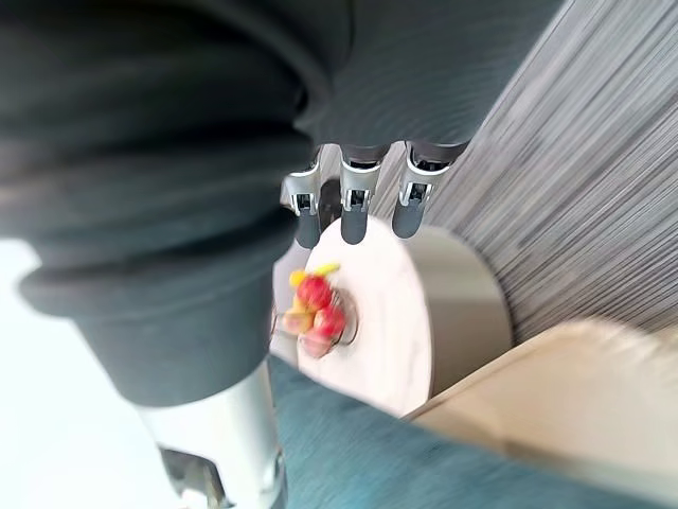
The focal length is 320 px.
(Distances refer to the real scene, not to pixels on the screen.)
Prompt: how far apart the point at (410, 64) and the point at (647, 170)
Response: 613 mm

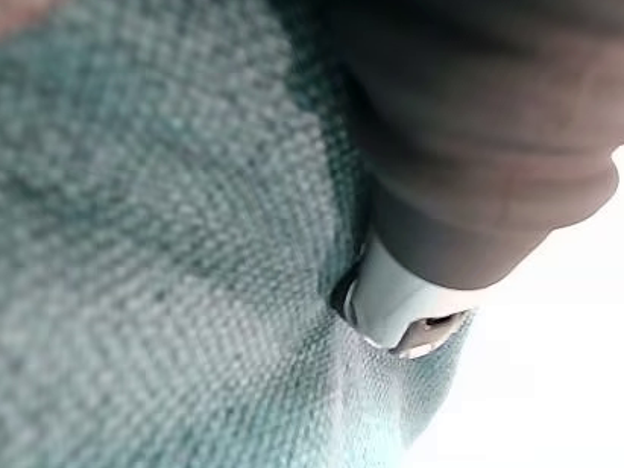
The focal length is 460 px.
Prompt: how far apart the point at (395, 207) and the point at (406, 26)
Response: 28 mm

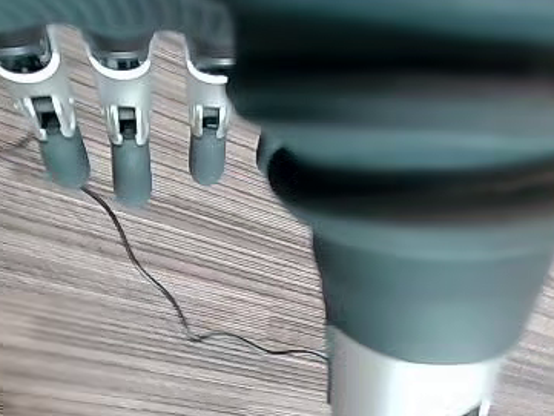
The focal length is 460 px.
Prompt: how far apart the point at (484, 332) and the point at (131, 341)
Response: 559 mm

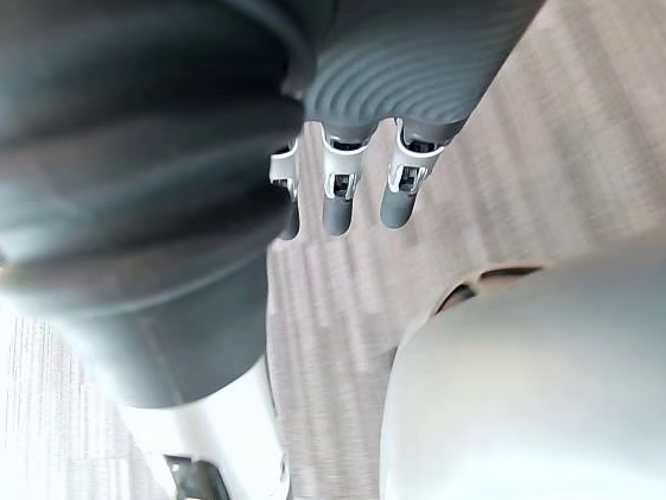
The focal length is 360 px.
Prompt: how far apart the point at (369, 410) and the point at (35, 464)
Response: 1103 mm

